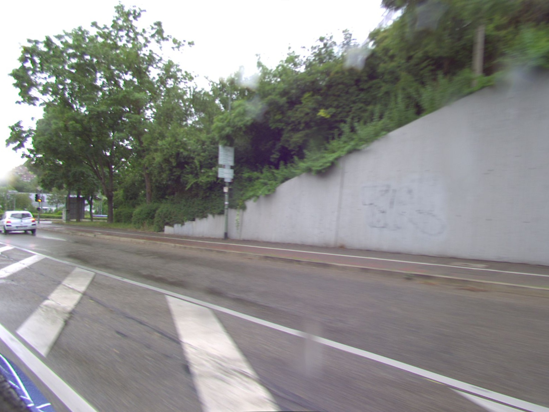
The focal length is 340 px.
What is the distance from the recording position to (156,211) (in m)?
23.2

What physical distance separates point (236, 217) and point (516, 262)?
10423mm

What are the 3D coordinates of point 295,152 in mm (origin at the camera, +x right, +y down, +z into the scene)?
(907, -2148, 14223)

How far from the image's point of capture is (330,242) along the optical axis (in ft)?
37.7

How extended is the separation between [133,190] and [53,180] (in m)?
7.14

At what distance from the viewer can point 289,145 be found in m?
14.0

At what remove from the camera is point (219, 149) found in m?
16.2

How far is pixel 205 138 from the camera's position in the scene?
55.0 feet

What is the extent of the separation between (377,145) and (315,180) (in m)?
2.59

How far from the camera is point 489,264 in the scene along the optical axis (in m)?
8.10

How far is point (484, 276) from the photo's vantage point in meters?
8.26

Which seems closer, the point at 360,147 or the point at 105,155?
the point at 360,147

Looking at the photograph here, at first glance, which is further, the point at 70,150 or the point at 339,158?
the point at 70,150

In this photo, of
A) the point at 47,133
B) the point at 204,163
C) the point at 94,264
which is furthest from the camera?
the point at 47,133

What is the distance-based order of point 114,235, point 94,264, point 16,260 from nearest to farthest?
point 94,264 < point 16,260 < point 114,235

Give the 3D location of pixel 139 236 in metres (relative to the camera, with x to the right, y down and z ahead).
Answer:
(-7.53, 1.67, 19.41)

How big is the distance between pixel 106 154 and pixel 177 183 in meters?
11.0

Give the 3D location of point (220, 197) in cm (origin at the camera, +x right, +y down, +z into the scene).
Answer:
(-248, -38, 1592)

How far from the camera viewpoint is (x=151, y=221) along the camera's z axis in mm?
23005

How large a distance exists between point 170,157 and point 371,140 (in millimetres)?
9989

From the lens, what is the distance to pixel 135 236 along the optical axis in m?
20.1

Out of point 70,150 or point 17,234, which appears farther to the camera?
point 70,150

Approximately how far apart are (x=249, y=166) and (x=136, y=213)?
15.4 meters
